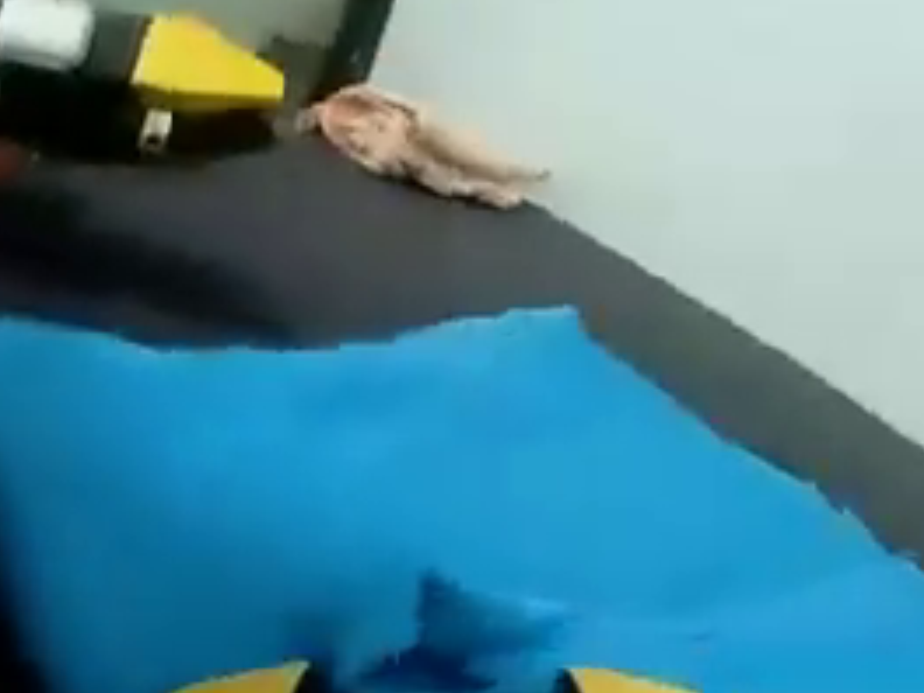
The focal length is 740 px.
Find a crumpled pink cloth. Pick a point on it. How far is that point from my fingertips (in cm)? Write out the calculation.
Where the fingertips would meet: pixel (508, 629), depth: about 12.8 cm
Crumpled pink cloth: pixel (418, 141), depth: about 63.7 cm
Forward = object depth - fingertip depth = 63.7 - 12.8 = 50.9 cm
Right of the fingertips: about -3.7 cm
Down from the fingertips: about -22.0 cm
Distance = sqrt(forward^2 + right^2 + down^2) = sqrt(50.9^2 + (-3.7)^2 + (-22.0)^2) = 55.6 cm
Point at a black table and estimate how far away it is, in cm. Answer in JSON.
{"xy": [208, 246], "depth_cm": 35.2}
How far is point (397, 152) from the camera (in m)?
0.634
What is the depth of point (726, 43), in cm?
65.9
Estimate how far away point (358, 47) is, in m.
0.979
